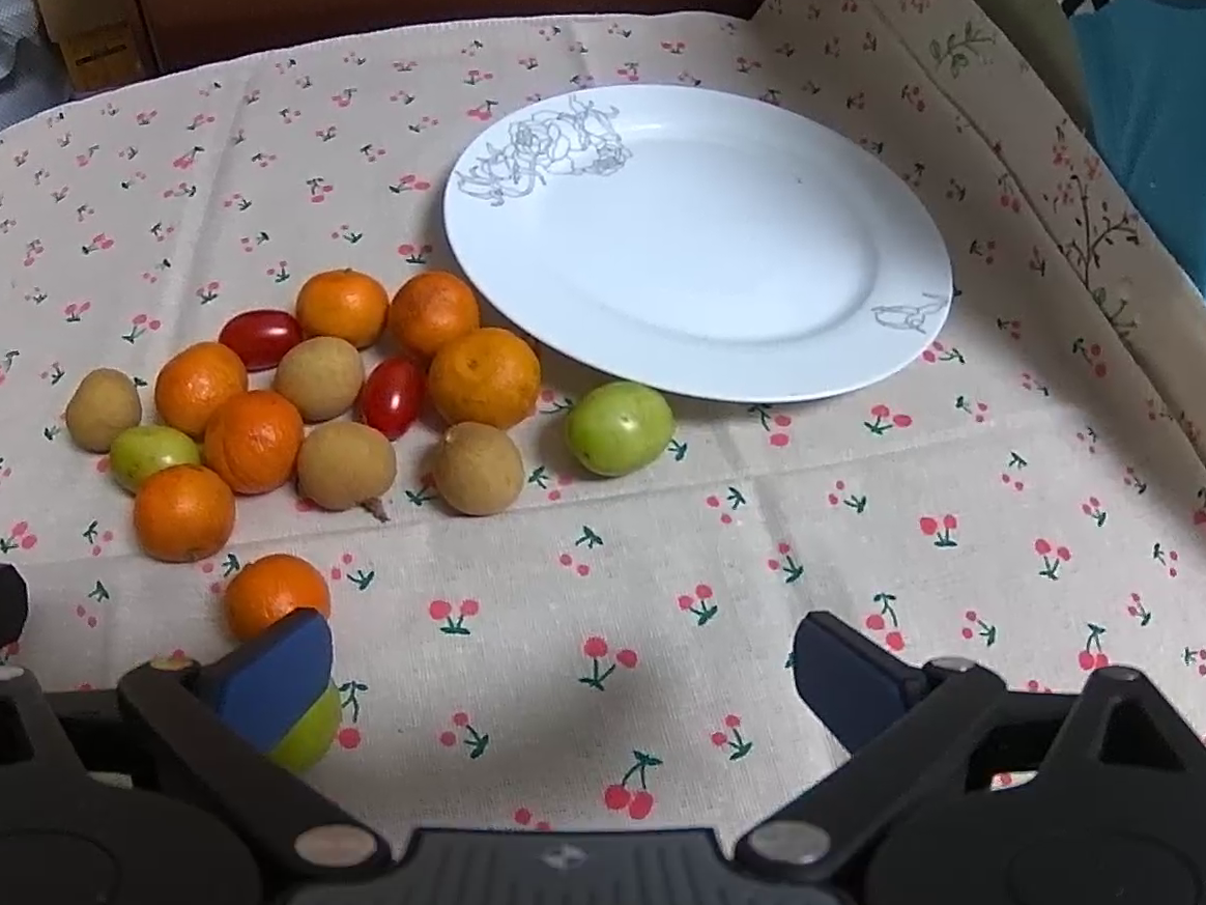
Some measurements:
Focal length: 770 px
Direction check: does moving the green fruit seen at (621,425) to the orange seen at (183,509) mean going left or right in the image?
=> Left
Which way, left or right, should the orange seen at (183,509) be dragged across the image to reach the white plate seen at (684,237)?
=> Right
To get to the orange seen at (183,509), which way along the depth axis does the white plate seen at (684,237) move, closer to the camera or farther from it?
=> Closer
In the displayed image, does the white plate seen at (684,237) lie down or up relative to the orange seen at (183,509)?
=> Up
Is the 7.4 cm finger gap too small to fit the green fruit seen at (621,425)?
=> No
